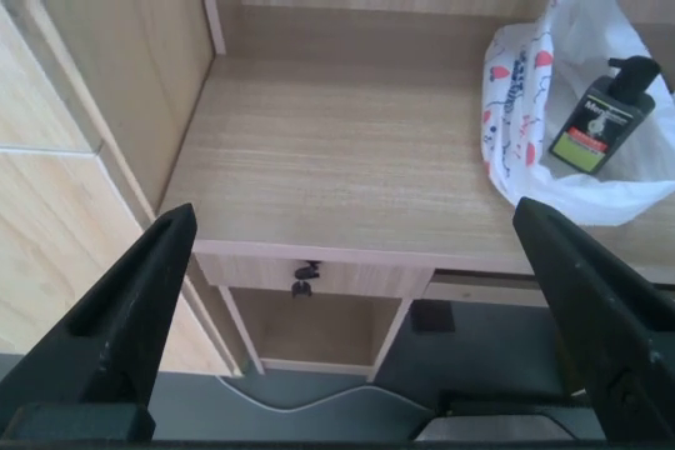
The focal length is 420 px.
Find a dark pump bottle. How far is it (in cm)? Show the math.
Position in the image: (616, 105)
Opposite edges: (585, 94), (632, 129)
Size in pixels = sqrt((632 - 585)^2 + (129 - 94)^2) = 59 px
Physical size ≈ 5.7 cm
Distance = focal length * physical size / size in pixels = 420 * 5.7 / 59 = 40.6 cm
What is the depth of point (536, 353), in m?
1.039
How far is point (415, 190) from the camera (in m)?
0.460
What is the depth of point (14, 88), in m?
0.284
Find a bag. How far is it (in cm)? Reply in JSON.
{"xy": [546, 56], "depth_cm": 45.6}
